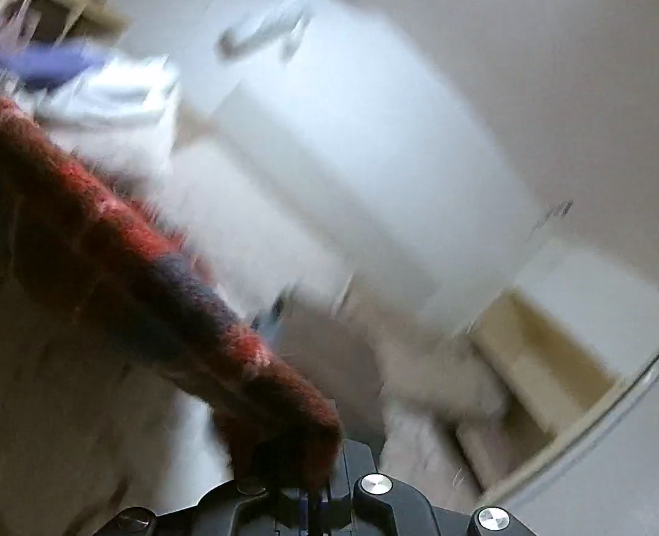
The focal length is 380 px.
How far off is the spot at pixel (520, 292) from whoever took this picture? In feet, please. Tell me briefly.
The depth of the spot at pixel (520, 292) is 4.8 ft.
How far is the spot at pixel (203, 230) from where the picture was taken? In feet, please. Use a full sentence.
The distance from the camera to the spot at pixel (203, 230) is 3.4 ft.
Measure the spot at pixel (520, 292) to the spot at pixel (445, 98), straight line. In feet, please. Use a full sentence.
Taking depth into account, the spot at pixel (520, 292) and the spot at pixel (445, 98) are 2.8 ft apart.
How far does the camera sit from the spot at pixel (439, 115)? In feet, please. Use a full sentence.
Looking through the camera, the spot at pixel (439, 115) is about 4.7 ft away.
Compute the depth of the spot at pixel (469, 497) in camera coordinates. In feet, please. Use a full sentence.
From the viewpoint of this photo, the spot at pixel (469, 497) is 3.3 ft away.
